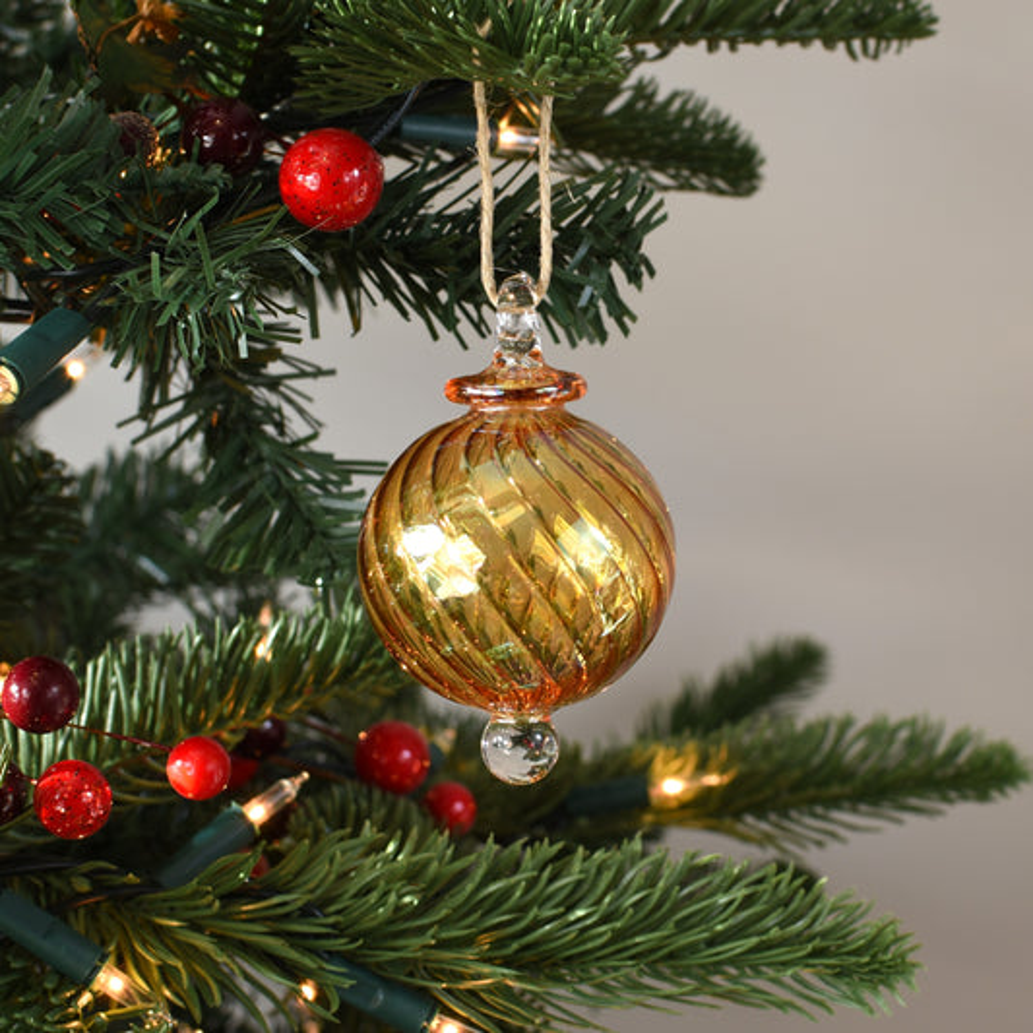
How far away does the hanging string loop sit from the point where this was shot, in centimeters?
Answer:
43.4
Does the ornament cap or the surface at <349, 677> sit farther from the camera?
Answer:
surface at <349, 677>
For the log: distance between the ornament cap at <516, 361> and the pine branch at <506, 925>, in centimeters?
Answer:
12.5
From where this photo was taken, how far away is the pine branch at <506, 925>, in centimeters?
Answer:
46.0
